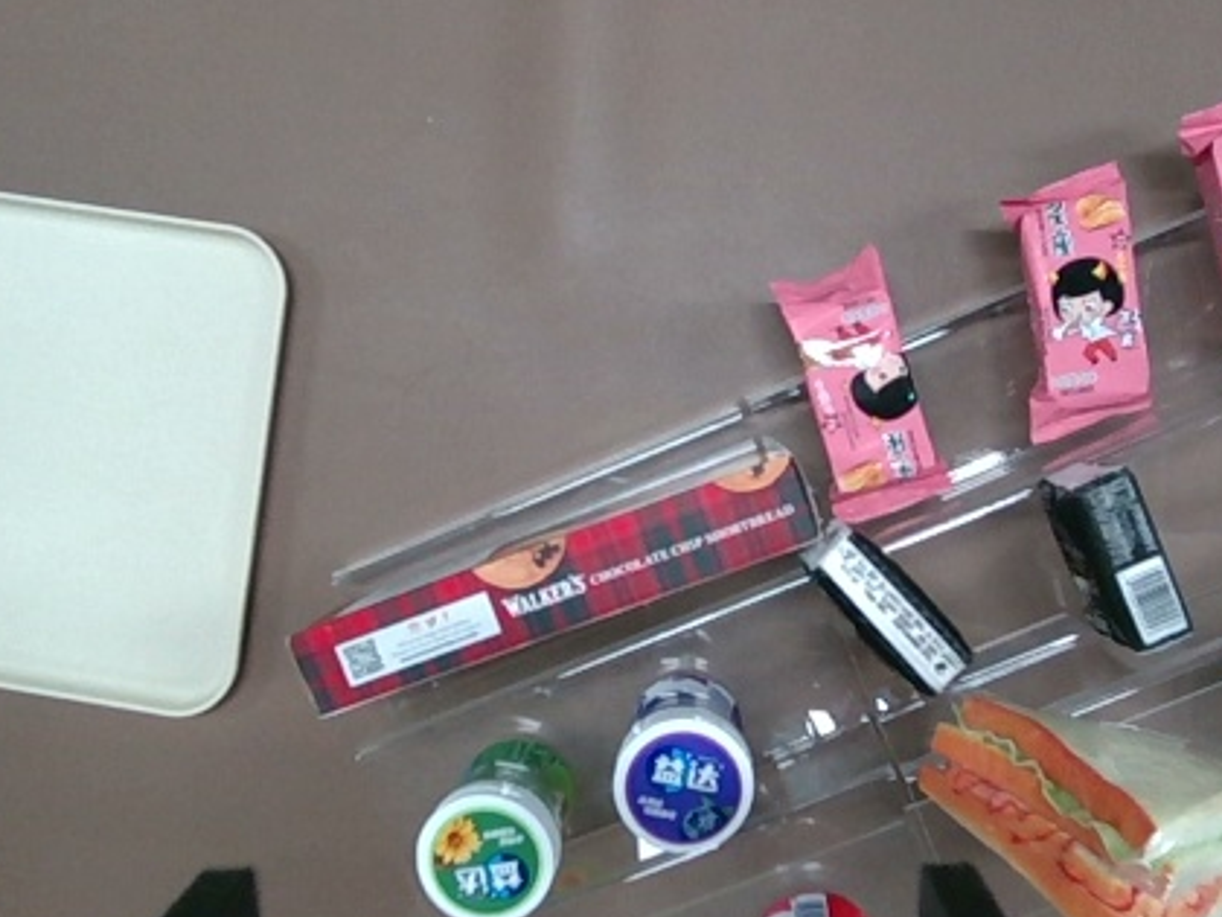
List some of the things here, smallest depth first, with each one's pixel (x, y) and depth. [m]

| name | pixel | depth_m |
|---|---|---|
| small black box | [1101, 522] | 0.444 |
| small black box | [888, 609] | 0.450 |
| red plaid cookie box | [696, 534] | 0.482 |
| pink snack packet | [1077, 243] | 0.513 |
| pink snack packet | [845, 327] | 0.519 |

